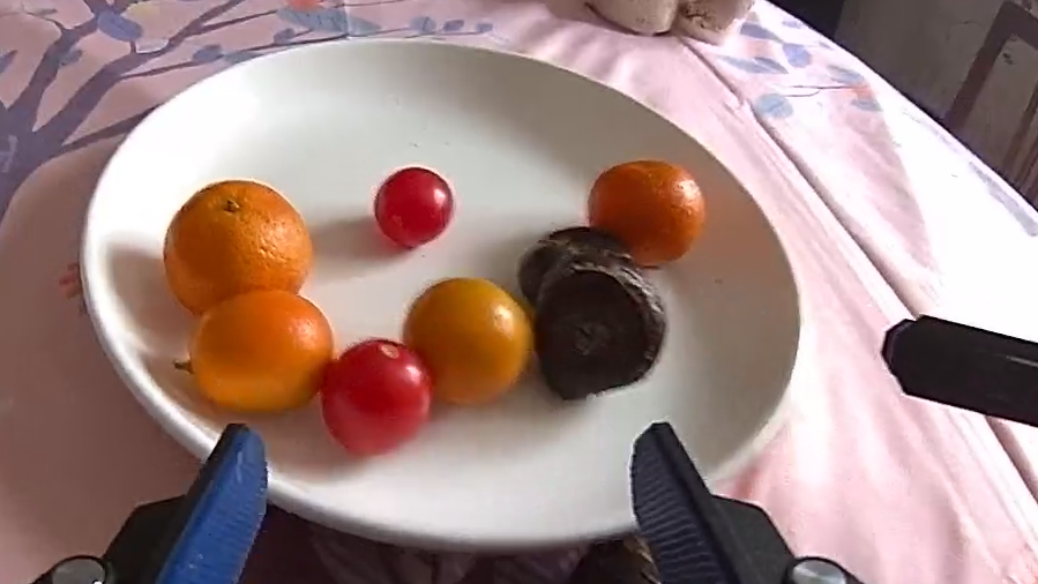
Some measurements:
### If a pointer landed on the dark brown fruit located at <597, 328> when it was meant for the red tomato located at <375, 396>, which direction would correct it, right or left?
left

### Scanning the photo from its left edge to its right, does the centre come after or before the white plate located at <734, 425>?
before

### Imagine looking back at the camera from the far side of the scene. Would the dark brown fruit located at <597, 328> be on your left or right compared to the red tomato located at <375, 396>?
left

